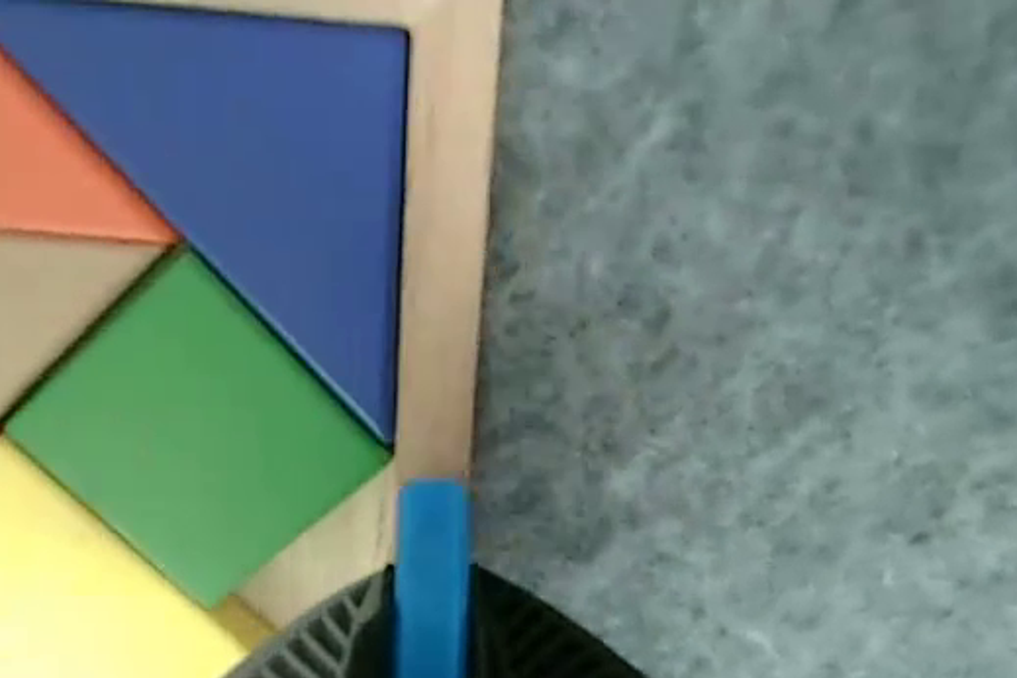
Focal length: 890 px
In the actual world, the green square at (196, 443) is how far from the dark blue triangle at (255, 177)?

3.4cm

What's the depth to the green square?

11.3cm

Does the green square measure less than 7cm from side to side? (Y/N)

Y

